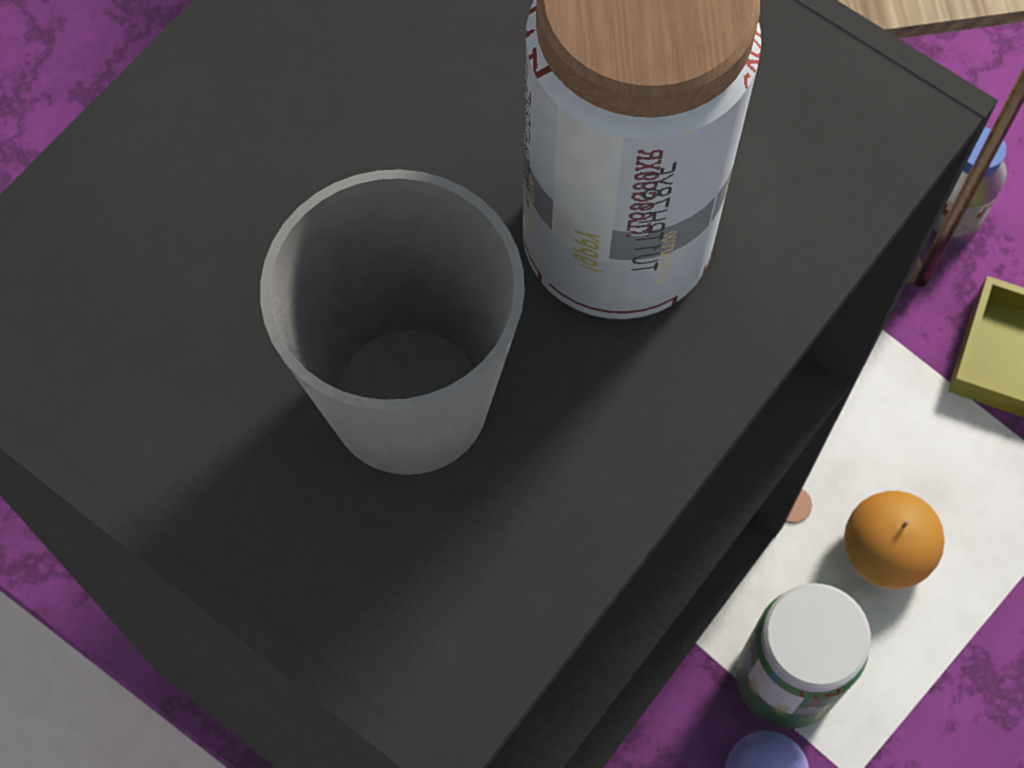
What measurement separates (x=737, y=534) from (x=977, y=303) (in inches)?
15.88

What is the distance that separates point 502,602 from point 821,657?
0.46m

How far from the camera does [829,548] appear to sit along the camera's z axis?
111.2 centimetres

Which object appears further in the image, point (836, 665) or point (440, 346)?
point (836, 665)

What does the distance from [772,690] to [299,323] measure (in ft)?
1.81

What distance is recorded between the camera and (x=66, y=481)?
1.869ft

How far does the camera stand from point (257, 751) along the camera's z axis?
104.6 cm

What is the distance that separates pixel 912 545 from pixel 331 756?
488mm

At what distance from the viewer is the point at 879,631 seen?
1.09 meters

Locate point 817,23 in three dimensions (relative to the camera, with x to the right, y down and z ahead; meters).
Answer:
(0.113, -0.133, 0.636)

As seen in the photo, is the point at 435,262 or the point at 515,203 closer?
the point at 435,262

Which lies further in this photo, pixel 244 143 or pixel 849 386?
pixel 849 386

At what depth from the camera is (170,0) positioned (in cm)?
126.6

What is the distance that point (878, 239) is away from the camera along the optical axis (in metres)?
0.60

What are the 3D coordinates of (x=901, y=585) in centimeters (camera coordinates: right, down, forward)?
(24.2, 12.5, 106.9)

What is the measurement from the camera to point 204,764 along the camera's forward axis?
6.510ft

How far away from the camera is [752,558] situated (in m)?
1.10
